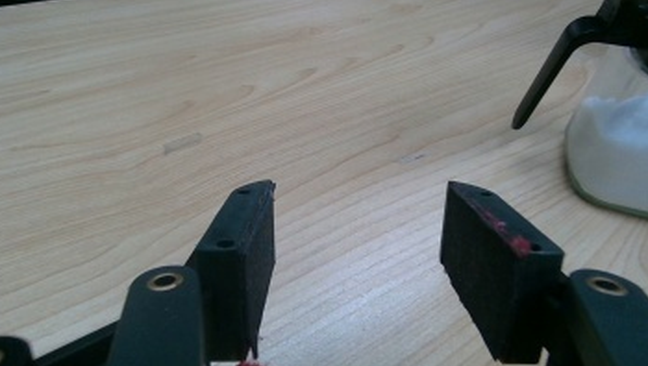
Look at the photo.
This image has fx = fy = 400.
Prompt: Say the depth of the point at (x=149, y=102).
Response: About 25.3 centimeters.

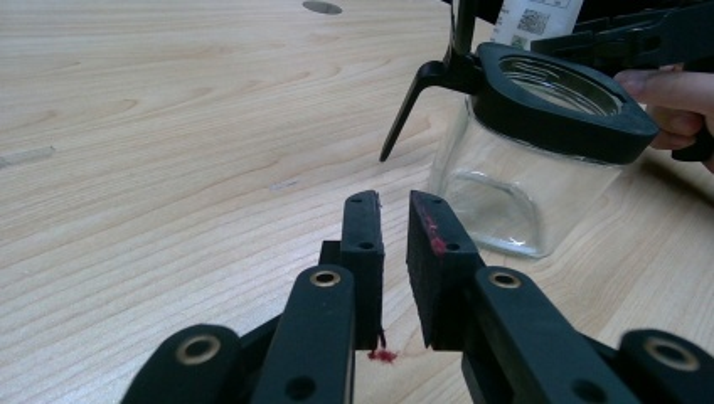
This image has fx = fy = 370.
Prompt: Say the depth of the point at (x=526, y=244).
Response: About 18.6 centimeters.

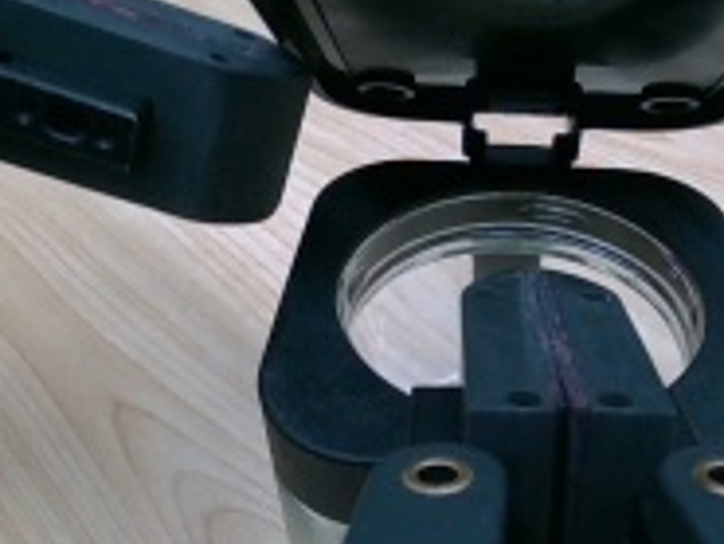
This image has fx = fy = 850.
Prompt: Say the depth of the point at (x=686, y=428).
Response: About 8.5 centimeters.

